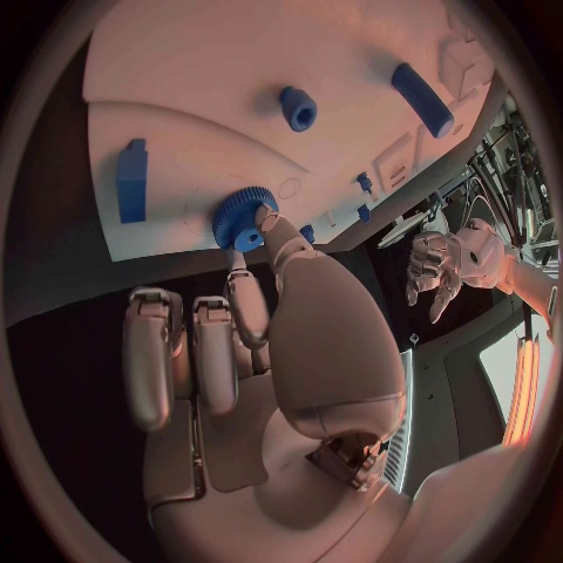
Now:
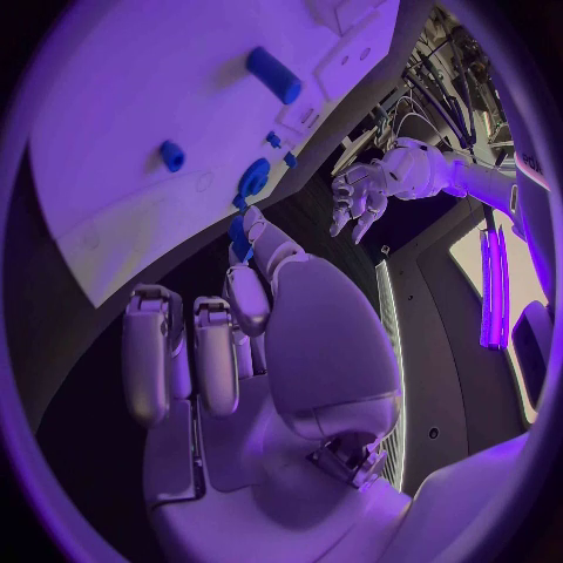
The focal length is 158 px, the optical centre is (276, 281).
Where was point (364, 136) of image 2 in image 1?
[416, 217]
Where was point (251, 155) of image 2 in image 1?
[338, 189]
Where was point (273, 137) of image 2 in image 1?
[365, 179]
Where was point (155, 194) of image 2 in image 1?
[238, 163]
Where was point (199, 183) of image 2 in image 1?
[285, 188]
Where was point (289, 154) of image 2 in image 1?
[364, 206]
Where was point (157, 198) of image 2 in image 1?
[237, 172]
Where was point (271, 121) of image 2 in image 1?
[369, 161]
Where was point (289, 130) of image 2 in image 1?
[378, 180]
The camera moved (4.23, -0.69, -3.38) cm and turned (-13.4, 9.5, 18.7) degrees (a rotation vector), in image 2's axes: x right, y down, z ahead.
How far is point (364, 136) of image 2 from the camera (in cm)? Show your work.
Same point in image 1: (416, 217)
Lens distortion: too large to triangulate
Depth ≈ 107.5 cm
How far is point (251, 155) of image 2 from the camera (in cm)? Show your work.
Same point in image 1: (338, 189)
Lens distortion: too large to triangulate
Depth ≈ 18.2 cm
